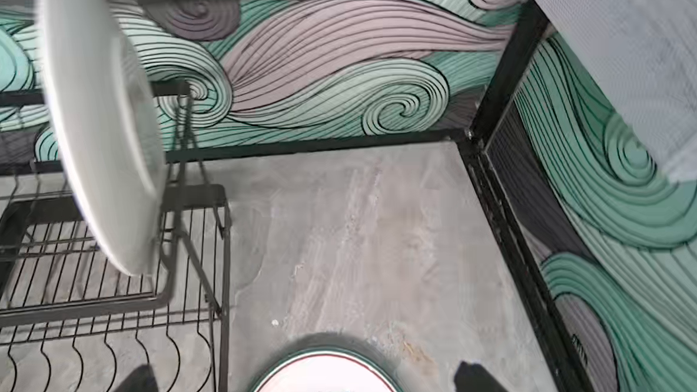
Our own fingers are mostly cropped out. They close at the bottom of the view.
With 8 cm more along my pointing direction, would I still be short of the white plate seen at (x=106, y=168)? Yes
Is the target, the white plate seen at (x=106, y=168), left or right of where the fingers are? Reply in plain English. The white plate seen at (x=106, y=168) is positioned to the gripper's left.
